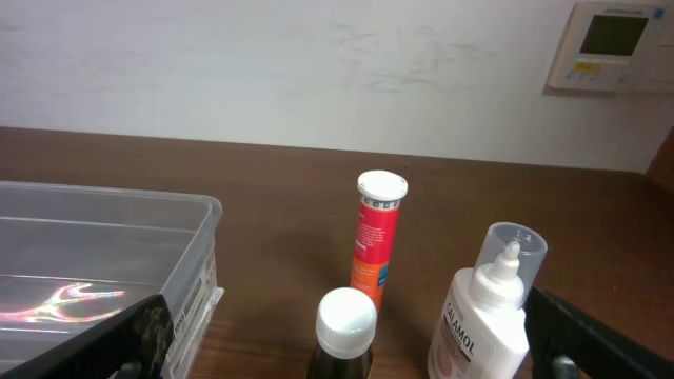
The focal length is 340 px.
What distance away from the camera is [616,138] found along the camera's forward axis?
59.1 cm

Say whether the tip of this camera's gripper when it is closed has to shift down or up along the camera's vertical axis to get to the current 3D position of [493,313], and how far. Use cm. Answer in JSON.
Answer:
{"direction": "down", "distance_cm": 3.2}

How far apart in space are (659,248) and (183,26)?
72.6 centimetres

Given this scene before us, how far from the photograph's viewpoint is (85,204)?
0.886 ft

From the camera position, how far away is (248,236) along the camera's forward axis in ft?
1.268

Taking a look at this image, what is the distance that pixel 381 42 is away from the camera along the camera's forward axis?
53.2 centimetres

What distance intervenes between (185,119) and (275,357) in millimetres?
486

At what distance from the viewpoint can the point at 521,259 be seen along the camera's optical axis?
178 millimetres

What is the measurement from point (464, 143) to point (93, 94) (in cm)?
66.2

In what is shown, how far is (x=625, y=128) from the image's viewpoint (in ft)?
1.907

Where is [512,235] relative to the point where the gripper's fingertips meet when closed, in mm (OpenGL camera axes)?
(97, 9, -90)

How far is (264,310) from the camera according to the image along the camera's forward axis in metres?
0.298

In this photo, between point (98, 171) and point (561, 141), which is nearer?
point (98, 171)

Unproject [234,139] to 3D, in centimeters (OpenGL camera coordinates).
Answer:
(-18.3, 9.0, -62.7)

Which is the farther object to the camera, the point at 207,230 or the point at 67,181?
the point at 67,181

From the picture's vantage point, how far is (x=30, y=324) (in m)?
0.270

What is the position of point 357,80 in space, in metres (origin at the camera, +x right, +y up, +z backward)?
(0.039, 0.177, -0.562)

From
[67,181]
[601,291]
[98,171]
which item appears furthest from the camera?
[98,171]

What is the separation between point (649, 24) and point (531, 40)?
165mm

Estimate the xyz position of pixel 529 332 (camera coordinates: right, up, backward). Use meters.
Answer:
(0.049, -0.036, -0.084)

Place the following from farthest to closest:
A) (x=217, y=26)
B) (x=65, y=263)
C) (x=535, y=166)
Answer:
(x=535, y=166), (x=217, y=26), (x=65, y=263)

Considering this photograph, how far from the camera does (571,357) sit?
7.0 cm

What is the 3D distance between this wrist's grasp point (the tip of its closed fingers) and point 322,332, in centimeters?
7.5

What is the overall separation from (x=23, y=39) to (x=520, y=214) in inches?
32.15

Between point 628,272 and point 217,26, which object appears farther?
point 217,26

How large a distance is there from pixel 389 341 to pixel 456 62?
0.444 m

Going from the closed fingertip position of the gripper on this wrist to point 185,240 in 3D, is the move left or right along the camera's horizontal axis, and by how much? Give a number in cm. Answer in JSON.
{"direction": "left", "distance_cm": 12.3}
